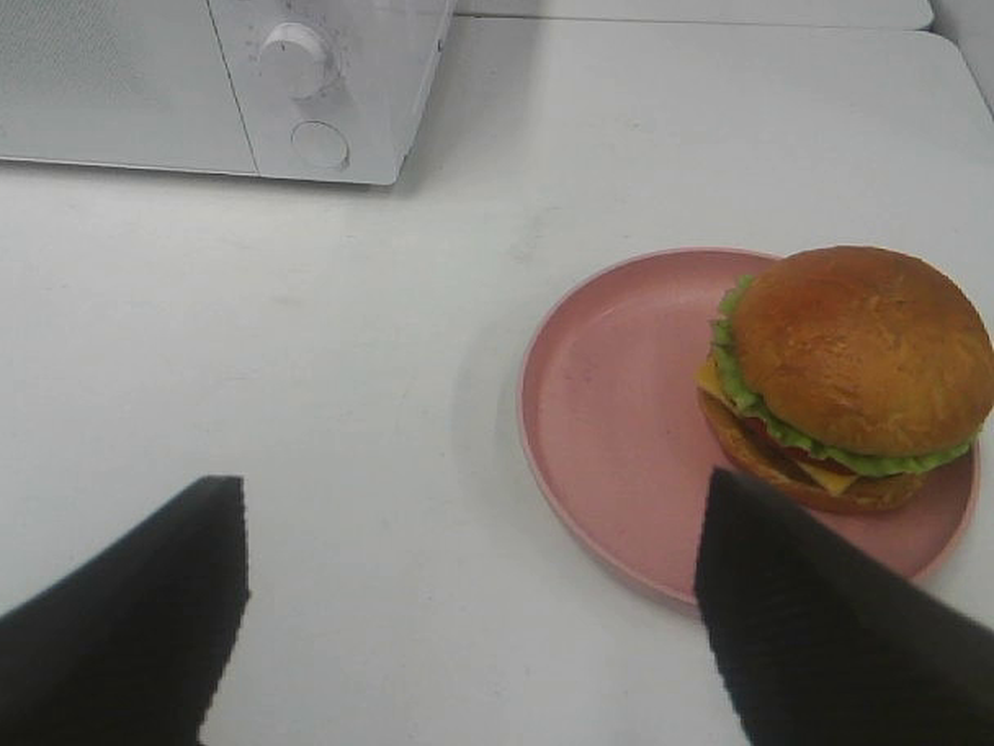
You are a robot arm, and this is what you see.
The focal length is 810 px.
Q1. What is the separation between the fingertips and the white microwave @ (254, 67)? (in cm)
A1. That's about 41.9 centimetres.

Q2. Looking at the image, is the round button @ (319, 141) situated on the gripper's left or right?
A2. It's left for the round button @ (319, 141).

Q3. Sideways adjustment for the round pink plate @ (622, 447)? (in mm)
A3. Just about 81 millimetres to the right.

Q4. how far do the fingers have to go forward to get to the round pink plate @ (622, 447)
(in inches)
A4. The round pink plate @ (622, 447): 10.1 inches.

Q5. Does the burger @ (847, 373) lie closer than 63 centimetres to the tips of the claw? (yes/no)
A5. yes

